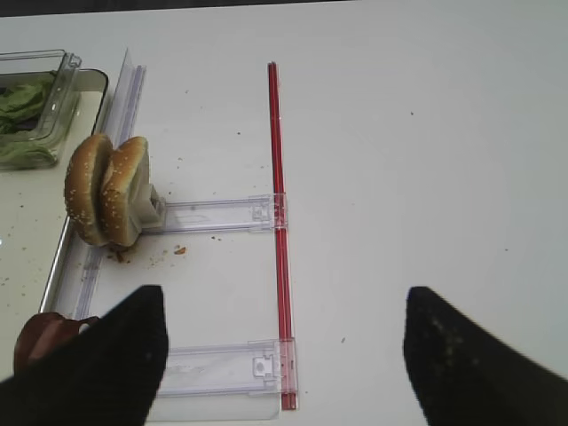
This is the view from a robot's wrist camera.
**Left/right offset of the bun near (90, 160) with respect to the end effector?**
left by 14.5 cm

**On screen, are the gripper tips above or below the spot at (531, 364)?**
above

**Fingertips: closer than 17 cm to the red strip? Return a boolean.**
false

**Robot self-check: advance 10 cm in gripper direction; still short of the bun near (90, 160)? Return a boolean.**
true

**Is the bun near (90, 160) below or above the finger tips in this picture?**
above

